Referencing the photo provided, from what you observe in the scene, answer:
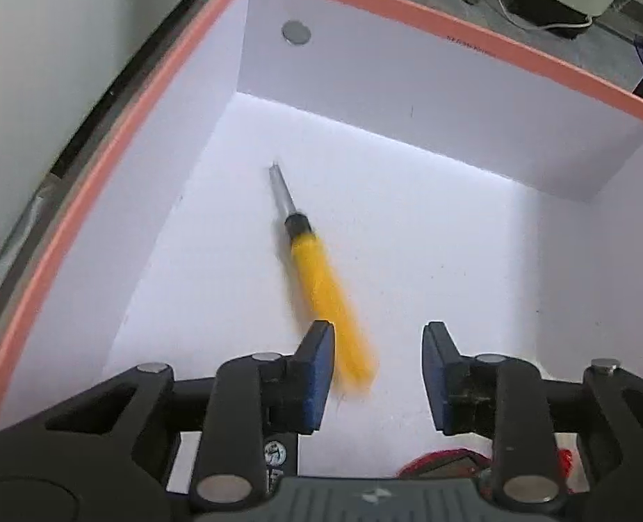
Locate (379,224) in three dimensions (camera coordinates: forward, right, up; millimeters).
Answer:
(352, 39, 25)

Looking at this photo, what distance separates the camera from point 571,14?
1210mm

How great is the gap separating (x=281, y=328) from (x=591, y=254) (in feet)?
0.79

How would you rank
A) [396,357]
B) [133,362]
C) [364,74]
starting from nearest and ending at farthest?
[133,362] < [396,357] < [364,74]

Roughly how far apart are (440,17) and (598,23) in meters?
1.42

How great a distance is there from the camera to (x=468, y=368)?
0.11m

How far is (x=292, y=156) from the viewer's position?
1.195 ft

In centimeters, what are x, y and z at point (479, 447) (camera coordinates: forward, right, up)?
(28.8, 9.1, -11.3)

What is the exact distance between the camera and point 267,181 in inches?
13.83

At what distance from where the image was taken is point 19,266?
0.44 metres

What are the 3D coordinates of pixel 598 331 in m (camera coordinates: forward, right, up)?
(0.328, 0.191, -0.052)

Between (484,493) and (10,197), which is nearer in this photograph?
(484,493)

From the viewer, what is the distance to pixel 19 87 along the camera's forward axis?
0.33 metres

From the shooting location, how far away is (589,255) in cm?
36.6

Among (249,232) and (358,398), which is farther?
(249,232)

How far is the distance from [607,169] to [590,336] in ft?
0.42

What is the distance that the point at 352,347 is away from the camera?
0.29 m

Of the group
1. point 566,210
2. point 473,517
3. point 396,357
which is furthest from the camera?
point 566,210

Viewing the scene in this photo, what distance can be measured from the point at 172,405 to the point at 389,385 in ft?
0.72

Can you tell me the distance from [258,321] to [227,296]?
24mm

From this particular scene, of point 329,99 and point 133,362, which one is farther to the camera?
point 329,99

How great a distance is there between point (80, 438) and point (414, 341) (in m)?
0.26

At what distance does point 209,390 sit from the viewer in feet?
0.33
